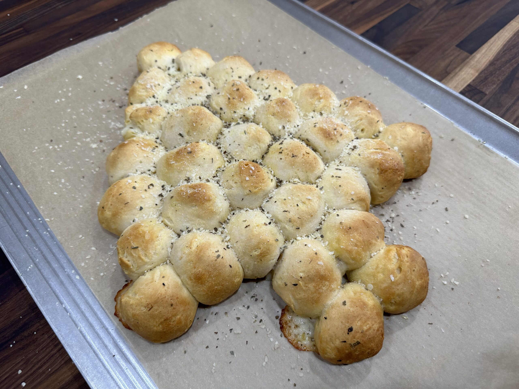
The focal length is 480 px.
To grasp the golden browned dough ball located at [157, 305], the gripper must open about 0.06 m.
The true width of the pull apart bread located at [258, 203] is 0.26 m.
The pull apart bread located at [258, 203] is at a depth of 0.36 m.
